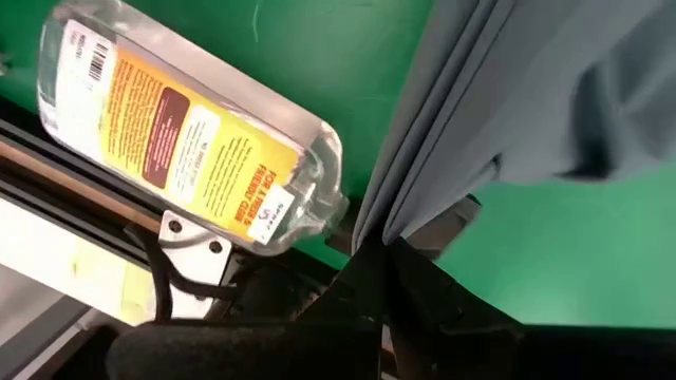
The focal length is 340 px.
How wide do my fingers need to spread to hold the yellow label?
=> 8.7 cm
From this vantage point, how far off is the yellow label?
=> 16.5 cm
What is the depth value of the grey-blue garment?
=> 15.4 cm
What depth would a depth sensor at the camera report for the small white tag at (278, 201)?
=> 16.9 cm
